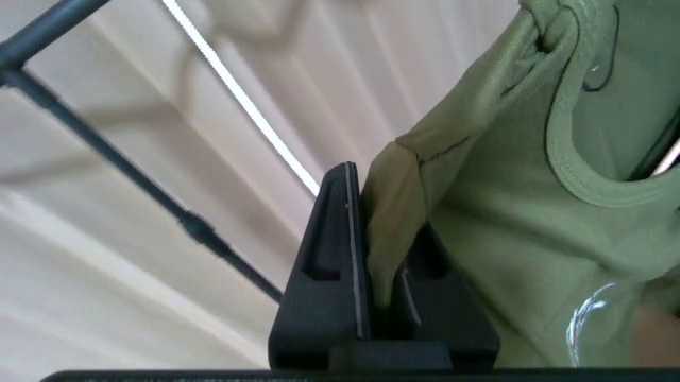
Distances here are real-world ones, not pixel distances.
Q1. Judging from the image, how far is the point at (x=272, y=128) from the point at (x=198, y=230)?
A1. about 8.3 in

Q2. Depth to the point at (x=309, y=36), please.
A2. about 21.8 in

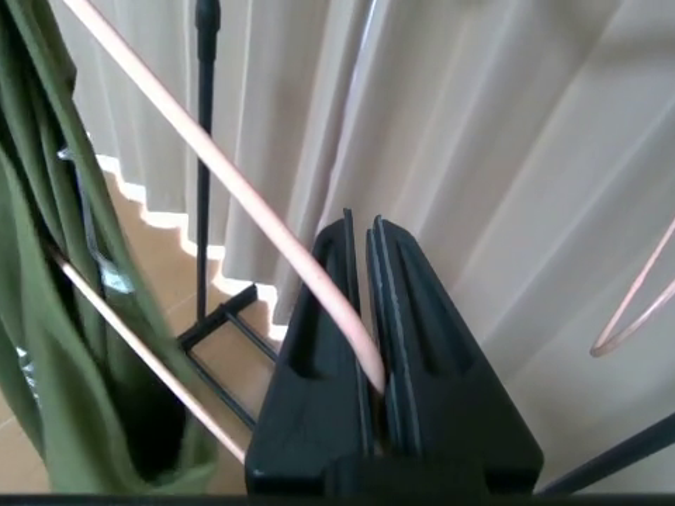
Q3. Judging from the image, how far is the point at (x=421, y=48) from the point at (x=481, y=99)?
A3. about 3.8 in

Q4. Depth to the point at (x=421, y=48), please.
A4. about 22.1 in

